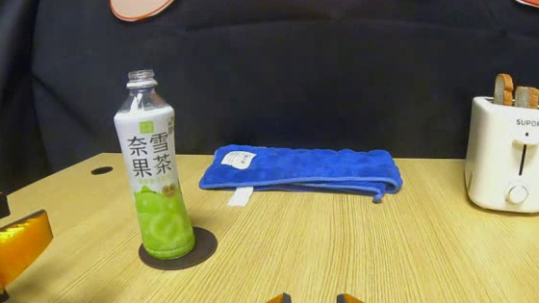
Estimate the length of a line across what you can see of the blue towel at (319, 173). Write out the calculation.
True span: about 34.2 cm
Endpoints: (205, 169), (400, 176)
Apparent span = sqrt((400 - 205)^2 + (176 - 169)^2) = 195 px
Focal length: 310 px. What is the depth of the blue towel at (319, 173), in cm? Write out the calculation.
Distance from the camera = focal length * true span / apparent span = 310 * 34.2 / 195 = 54.4 cm
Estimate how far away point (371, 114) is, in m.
0.61
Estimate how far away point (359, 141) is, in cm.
63.5
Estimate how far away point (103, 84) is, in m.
0.64
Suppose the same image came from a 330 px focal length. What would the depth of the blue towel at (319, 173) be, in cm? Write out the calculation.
Distance from the camera = focal length * true span / apparent span = 330 * 34.2 / 195 = 57.9 cm
